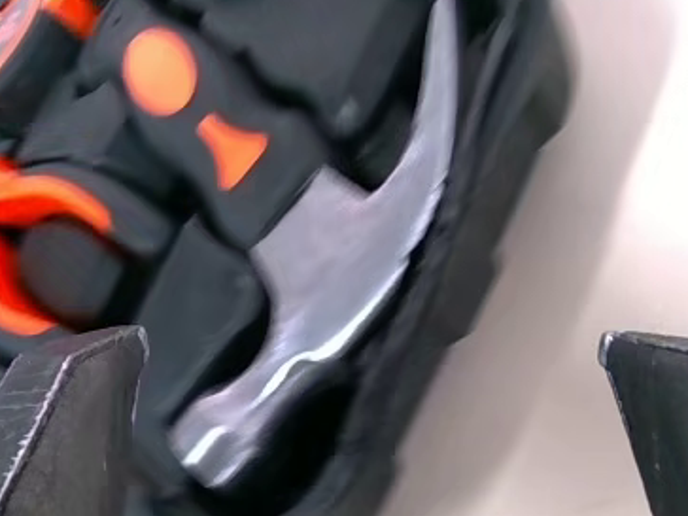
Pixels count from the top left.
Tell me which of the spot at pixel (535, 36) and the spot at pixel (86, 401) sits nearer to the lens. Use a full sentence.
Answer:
The spot at pixel (535, 36) and the spot at pixel (86, 401) differ in depth, and the closer of them is the spot at pixel (86, 401).
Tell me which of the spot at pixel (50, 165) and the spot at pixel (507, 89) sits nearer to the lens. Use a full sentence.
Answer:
The spot at pixel (50, 165) and the spot at pixel (507, 89) differ in depth, and the closer of them is the spot at pixel (507, 89).
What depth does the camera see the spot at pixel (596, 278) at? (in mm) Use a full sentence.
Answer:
The camera depth at the spot at pixel (596, 278) is 156 millimetres.
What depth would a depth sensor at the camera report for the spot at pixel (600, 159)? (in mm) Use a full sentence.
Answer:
The distance between the camera and the spot at pixel (600, 159) comes out to 168 millimetres.
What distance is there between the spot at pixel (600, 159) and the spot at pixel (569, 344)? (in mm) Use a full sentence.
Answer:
The vector from the spot at pixel (600, 159) to the spot at pixel (569, 344) has a length of 43 millimetres.
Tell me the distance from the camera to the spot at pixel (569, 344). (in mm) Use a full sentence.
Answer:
Seen from the camera, the spot at pixel (569, 344) lies at a depth of 153 millimetres.
